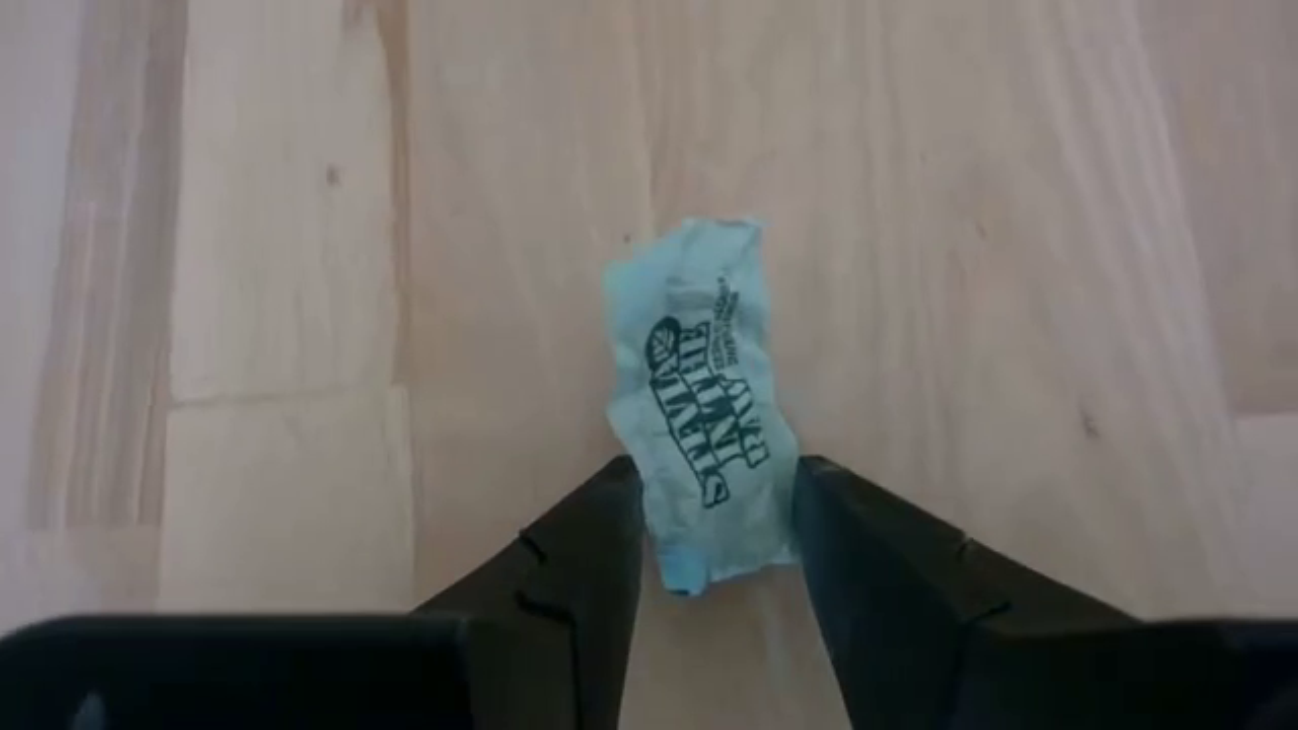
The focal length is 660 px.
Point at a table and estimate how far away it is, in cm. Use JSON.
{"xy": [266, 305], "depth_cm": 12.8}
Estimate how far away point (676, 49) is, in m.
0.130
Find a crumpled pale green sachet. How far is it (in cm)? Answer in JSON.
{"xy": [698, 414], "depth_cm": 10.5}
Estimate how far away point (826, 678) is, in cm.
10.9
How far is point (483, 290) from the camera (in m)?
0.125
